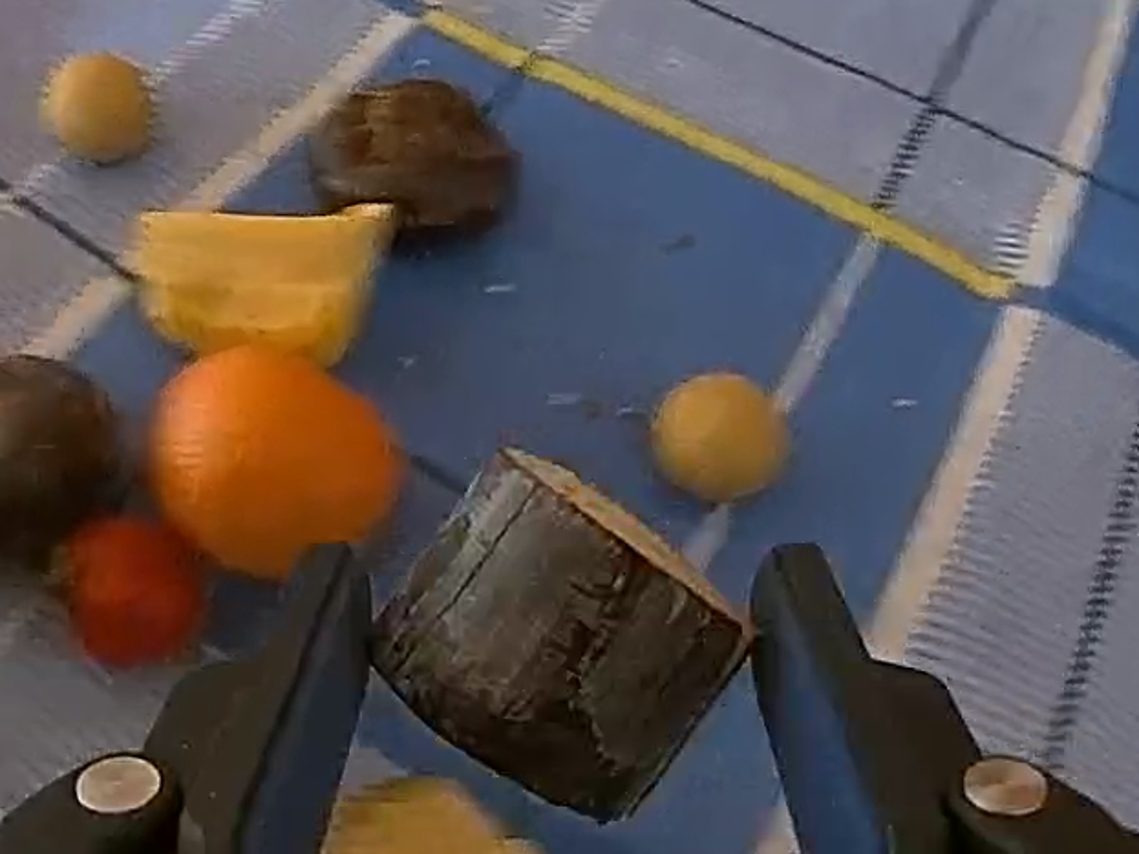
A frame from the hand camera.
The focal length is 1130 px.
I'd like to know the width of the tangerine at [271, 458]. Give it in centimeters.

About 3.9 cm, judging by the image.

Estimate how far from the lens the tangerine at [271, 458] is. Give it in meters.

I'd estimate 0.174 m.

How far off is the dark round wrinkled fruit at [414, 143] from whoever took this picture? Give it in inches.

Roughly 9.3 in.

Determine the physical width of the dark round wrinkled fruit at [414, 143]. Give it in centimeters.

It measures about 4.4 cm.

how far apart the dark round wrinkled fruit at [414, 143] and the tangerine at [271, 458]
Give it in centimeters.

approx 8.6 cm

